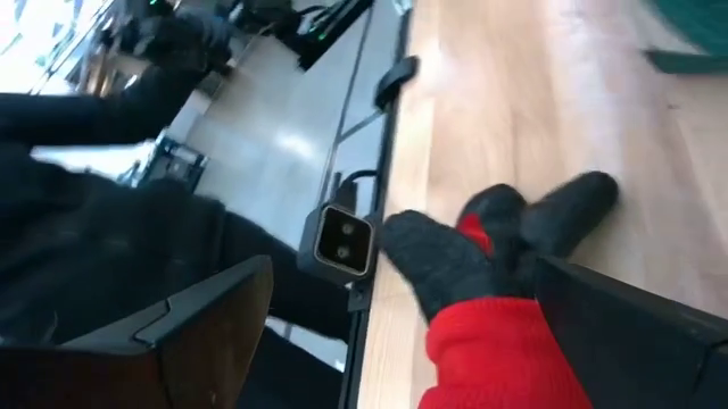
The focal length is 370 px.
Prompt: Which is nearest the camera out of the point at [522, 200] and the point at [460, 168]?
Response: point at [522, 200]

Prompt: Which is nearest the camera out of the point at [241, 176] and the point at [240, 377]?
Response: point at [240, 377]

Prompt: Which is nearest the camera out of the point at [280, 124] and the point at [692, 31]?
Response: point at [692, 31]

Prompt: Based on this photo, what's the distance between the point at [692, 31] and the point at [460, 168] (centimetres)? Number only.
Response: 12.8

